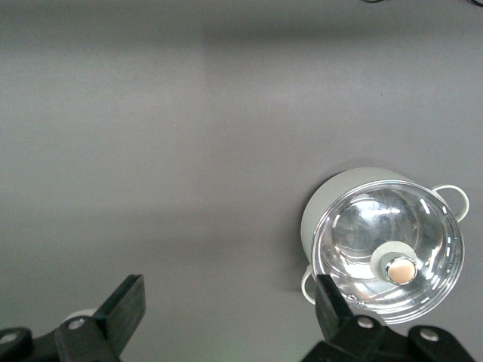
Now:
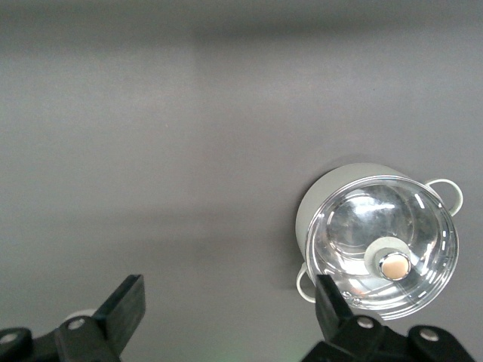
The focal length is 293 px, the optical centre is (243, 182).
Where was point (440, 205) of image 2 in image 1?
[446, 211]
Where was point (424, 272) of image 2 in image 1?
[429, 277]
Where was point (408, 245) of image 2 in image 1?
[414, 250]
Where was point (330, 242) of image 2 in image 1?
[335, 245]
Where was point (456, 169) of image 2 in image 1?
[462, 175]
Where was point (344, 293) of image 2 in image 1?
[349, 297]
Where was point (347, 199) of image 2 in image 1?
[353, 203]
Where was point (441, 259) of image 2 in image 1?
[446, 264]
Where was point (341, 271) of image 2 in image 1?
[346, 274]
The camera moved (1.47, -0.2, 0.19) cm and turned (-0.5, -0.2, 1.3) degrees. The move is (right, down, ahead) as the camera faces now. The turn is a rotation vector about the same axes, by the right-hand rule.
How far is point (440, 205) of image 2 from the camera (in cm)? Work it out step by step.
In image 1: (446, 211)
Lens distortion: small
Corrected for the turn = (446, 211) rotated by (0.5, 0.2, -1.3) degrees = (448, 204)
Parallax in x = 448 - 440 = 8 px, too small to triangulate
Depth by eye ≈ 46.2 cm
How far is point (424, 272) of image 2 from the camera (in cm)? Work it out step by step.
In image 1: (429, 277)
Lens distortion: small
Corrected for the turn = (429, 277) rotated by (0.5, 0.2, -1.3) degrees = (432, 270)
Parallax in x = 432 - 424 = 8 px, too small to triangulate
Depth by eye ≈ 49.3 cm
